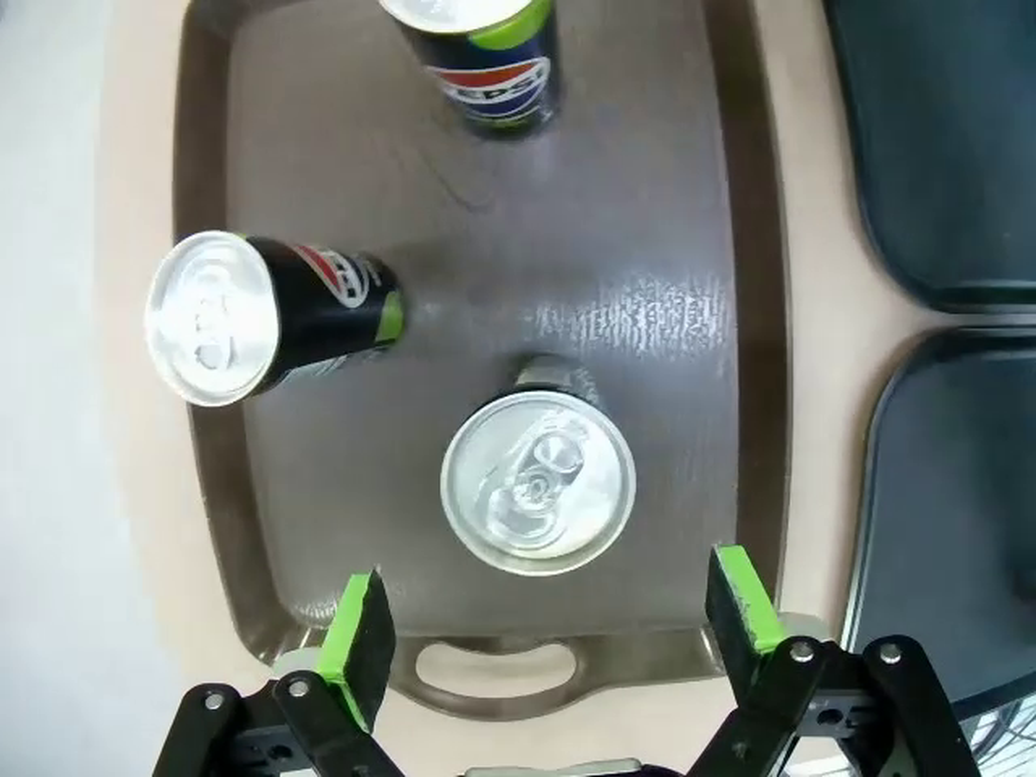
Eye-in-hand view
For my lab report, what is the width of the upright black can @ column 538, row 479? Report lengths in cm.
Somewhere near 5.2 centimeters.
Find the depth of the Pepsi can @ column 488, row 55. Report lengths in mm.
I'd estimate 151 millimeters.
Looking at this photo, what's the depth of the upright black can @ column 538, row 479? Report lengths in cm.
It's roughly 15.2 centimeters from the lens.
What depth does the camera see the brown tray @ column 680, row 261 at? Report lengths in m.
That's 0.253 meters.
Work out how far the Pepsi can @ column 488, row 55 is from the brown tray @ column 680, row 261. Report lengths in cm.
Straight line: 13.6 centimeters.
